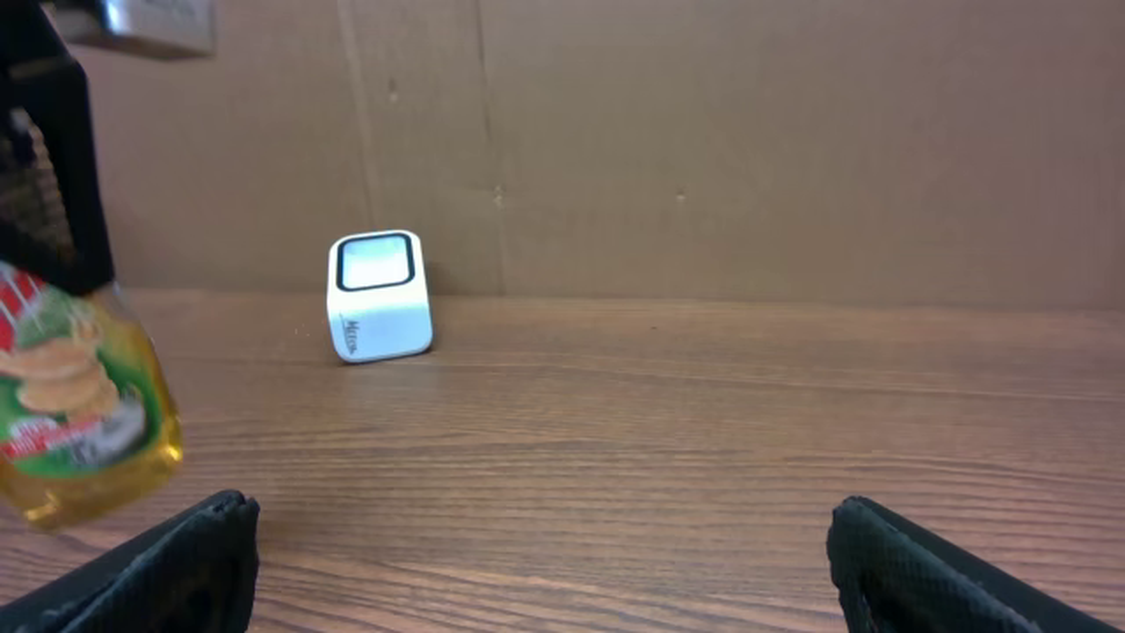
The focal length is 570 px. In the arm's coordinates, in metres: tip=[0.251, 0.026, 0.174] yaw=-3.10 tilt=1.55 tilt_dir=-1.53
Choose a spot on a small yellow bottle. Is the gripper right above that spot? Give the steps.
Small yellow bottle: pixel (92, 451)
Going straight down, the gripper lands: below the picture
Error right in the picture ≈ -0.187 m
Error up in the picture ≈ 0.106 m
Picture right, in the arm's axes = (cos(yaw), sin(yaw)) = (cos(-3.10), sin(-3.10)) = (-0.999, -0.042)
Picture up, in the arm's axes = (-sin(yaw), cos(yaw)) = (0.042, -0.999)
Move = error right * picture right + error up * picture up = -0.187 * (-0.999, -0.042) + 0.106 * (0.042, -0.999) = (0.191, -0.098) m
New position = tip + move = (0.251, 0.026) + (0.191, -0.098) = (0.442, -0.072) m
Length of the move = sqrt(0.191^2 + (-0.098)^2) = 0.215 m
Lined up (within 0.02 m)? 0.215 >= 0.02, so no
